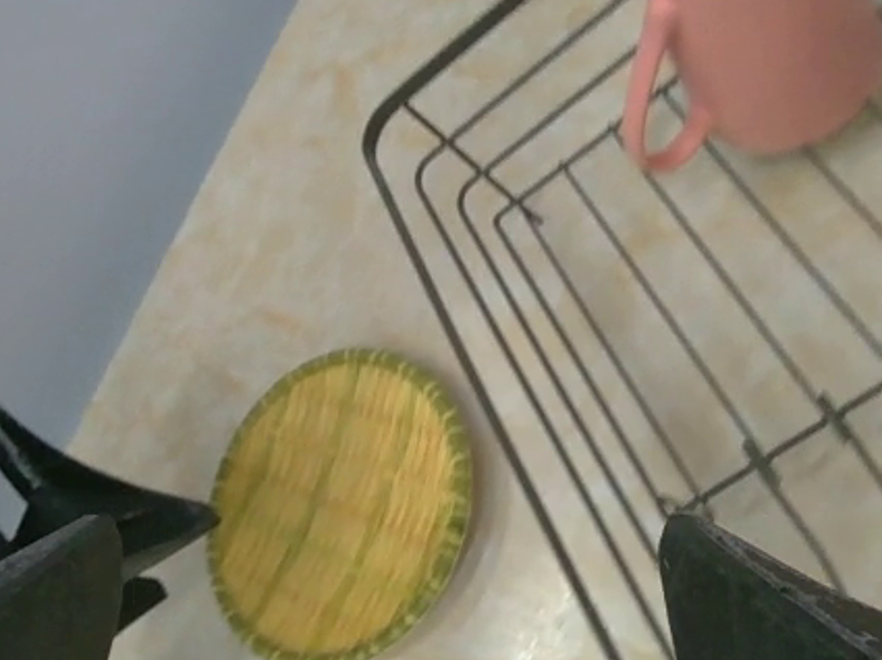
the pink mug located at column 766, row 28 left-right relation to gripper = right
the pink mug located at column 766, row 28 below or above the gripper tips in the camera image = above
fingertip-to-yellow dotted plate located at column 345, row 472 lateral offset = 35 millimetres to the left
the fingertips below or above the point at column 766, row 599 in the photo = above
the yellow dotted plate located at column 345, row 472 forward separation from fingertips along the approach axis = 218 millimetres
